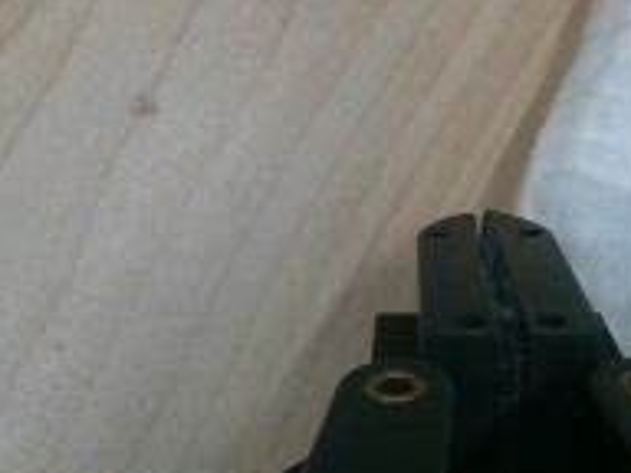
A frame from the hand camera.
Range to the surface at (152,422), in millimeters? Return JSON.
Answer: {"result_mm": 106}
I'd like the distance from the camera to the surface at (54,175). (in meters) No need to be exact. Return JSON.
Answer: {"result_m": 0.12}
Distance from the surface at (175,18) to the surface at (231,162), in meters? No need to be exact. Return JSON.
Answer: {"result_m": 0.03}
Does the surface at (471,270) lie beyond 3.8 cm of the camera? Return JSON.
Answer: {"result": true}
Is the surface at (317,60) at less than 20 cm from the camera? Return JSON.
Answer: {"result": true}
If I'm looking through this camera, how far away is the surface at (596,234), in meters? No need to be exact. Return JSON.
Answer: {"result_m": 0.11}
